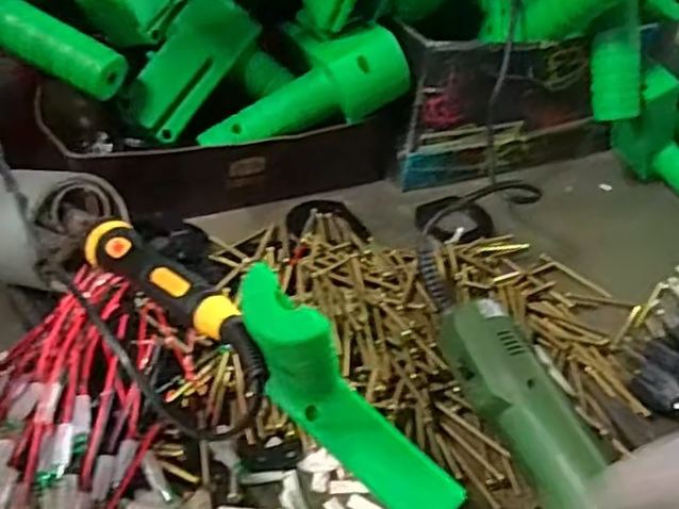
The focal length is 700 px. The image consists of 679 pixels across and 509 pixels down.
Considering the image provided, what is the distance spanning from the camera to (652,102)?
52.2cm

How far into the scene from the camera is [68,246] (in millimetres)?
357

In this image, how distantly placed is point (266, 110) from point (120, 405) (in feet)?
0.77

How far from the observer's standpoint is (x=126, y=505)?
309mm

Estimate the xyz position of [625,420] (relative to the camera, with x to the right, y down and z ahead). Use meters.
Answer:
(0.159, 0.092, 0.387)

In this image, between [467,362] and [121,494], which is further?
[467,362]

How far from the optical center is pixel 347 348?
1.264ft

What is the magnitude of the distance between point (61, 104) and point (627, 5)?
16.46 inches

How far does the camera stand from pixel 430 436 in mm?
366

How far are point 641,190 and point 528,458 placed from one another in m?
0.34

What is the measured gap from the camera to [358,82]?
1.555 feet

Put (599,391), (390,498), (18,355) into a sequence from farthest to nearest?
(599,391), (18,355), (390,498)

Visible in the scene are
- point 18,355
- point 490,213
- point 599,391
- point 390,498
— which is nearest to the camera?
point 390,498

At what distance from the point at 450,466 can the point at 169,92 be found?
0.31 m

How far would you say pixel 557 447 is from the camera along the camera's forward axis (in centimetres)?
32.9

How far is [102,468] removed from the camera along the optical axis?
30.7 cm

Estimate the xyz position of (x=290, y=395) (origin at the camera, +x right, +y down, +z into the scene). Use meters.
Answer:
(-0.022, 0.062, 0.305)

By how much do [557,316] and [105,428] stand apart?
286 millimetres

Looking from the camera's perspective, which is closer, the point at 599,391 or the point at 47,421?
the point at 47,421

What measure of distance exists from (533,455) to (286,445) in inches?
4.78

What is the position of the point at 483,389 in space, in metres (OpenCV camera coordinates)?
(0.071, 0.067, 0.345)

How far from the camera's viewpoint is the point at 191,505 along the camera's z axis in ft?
1.04

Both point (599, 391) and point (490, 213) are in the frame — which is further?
point (490, 213)
